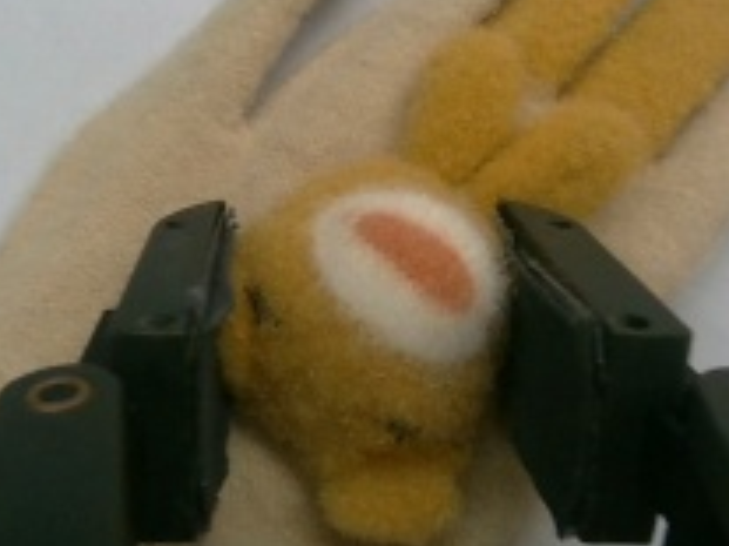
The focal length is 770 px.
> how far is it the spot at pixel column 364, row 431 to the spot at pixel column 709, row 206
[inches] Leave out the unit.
2.8
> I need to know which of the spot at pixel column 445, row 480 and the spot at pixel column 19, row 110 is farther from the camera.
spot at pixel column 19, row 110
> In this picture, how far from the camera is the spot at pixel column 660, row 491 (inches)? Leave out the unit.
2.8
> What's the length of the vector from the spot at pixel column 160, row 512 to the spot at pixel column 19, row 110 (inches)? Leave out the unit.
3.7
